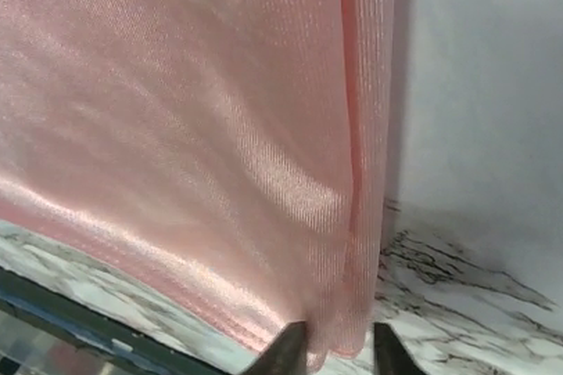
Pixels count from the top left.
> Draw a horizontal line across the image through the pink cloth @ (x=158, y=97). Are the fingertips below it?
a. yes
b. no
a. yes
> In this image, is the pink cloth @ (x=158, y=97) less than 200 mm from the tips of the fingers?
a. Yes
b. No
a. Yes
